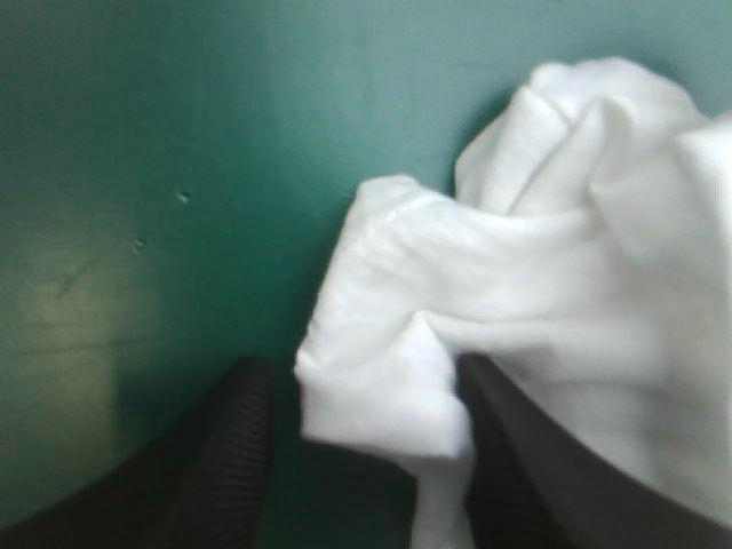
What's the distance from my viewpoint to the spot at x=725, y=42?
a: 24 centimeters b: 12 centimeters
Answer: b
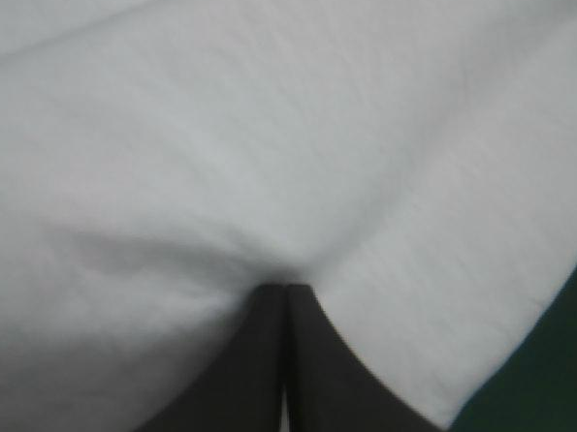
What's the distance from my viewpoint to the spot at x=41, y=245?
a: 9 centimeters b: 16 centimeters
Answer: a
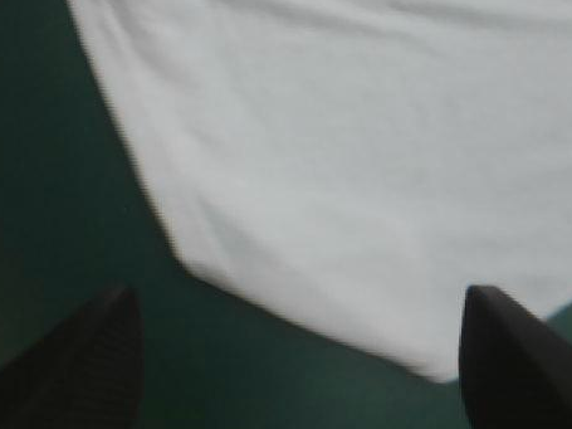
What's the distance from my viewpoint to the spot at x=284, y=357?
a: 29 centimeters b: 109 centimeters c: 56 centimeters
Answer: a
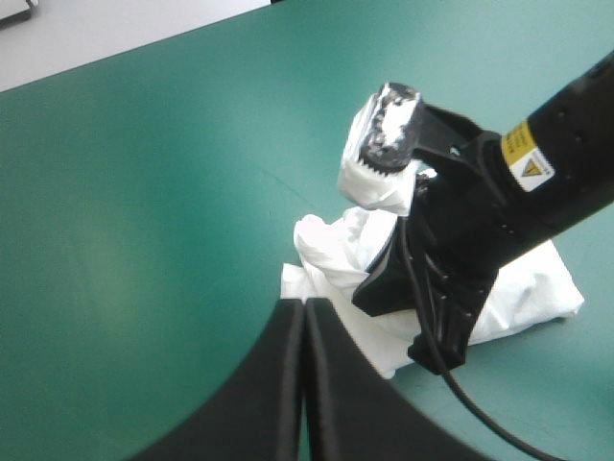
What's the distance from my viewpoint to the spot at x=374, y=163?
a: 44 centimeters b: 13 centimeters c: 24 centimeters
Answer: c
